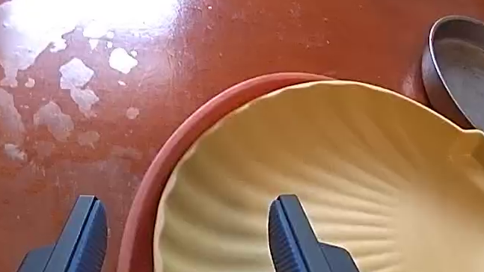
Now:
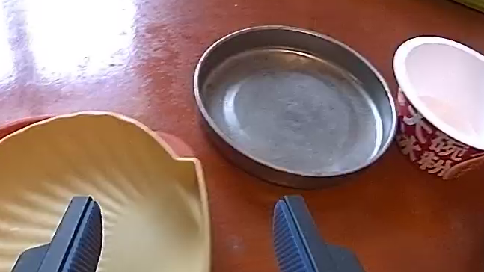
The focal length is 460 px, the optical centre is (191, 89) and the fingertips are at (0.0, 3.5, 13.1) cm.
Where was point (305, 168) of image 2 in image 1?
out of view
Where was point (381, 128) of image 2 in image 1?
out of view
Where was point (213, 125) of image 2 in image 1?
[458, 105]
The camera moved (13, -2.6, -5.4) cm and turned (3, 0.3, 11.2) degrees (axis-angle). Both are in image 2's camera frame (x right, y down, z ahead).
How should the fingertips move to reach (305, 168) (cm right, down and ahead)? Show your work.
In image 1: out of view, so can't triangulate
Depth by eye ≈ 27.8 cm
Right of the camera ≈ 7.1 cm
Down from the camera ≈ 5.0 cm
From the fingertips = (right, down, depth) - fingertips = (7.1, 5.0, 27.8) - (0.0, 3.5, 13.1) = (7.1, 1.5, 14.7) cm
Is that point where the fingertips would close? no
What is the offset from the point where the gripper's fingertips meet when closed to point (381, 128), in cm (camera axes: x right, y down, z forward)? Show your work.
In image 1: out of view, so can't triangulate
Depth by eye ≈ 29.9 cm
Right of the camera ≈ 13.2 cm
Down from the camera ≈ 2.7 cm
From the fingertips = (right, down, depth) - fingertips = (13.2, 2.7, 29.9) - (0.0, 3.5, 13.1) = (13.2, -0.8, 16.8) cm
Is that point where the fingertips would close? no
